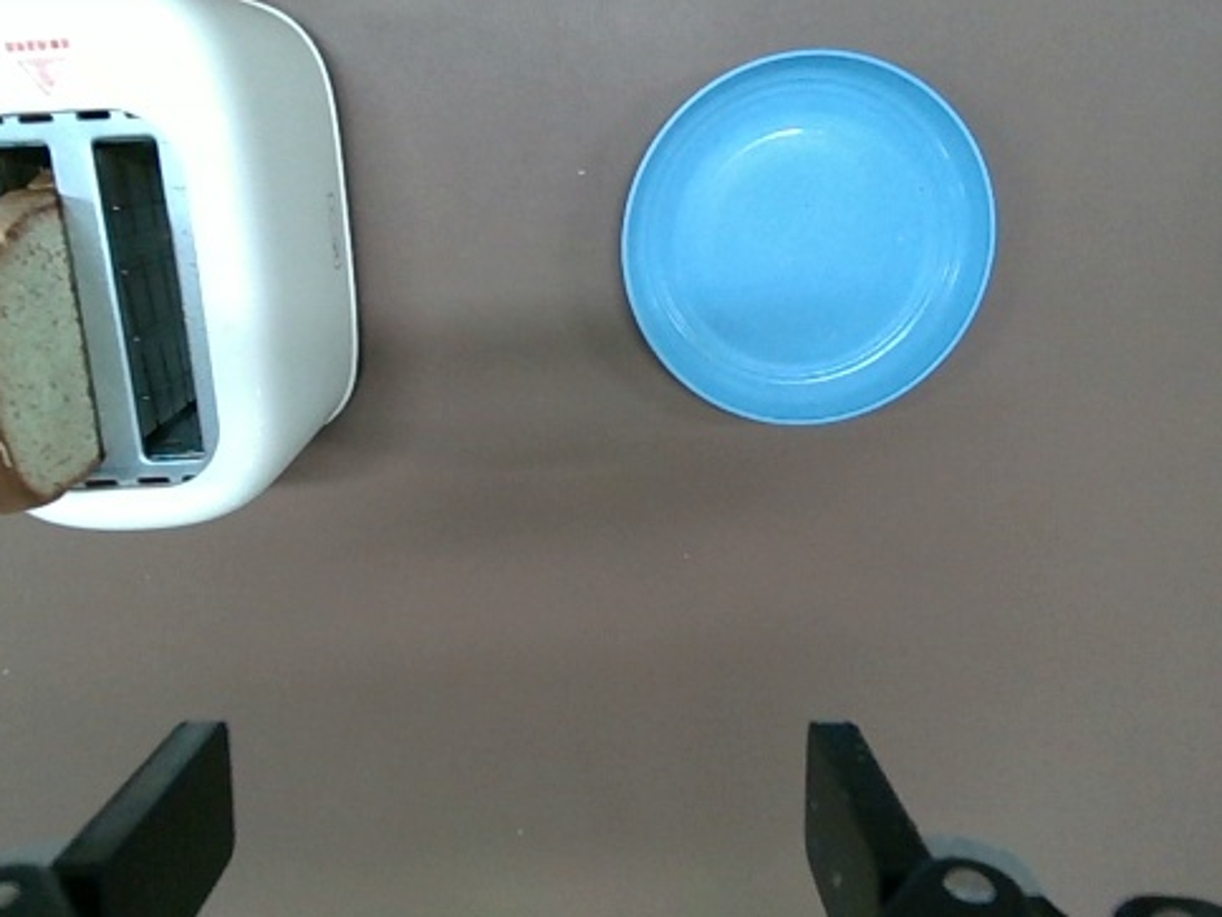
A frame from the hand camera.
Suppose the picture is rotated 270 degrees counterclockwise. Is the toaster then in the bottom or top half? Top
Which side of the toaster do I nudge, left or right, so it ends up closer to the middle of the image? Left
